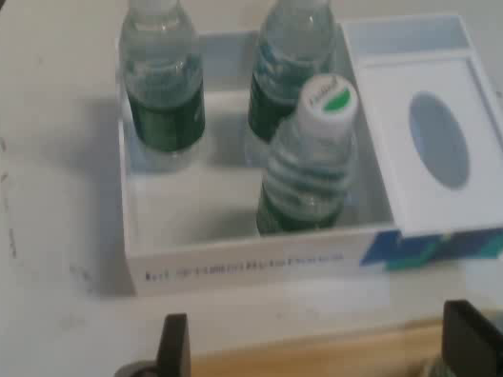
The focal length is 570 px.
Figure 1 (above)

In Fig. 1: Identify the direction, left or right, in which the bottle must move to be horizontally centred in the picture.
Right.
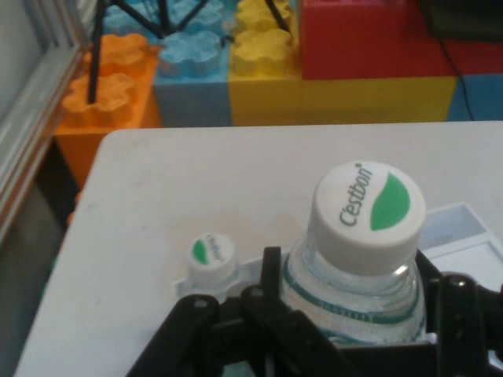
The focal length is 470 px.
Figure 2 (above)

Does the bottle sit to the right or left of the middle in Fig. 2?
Right.
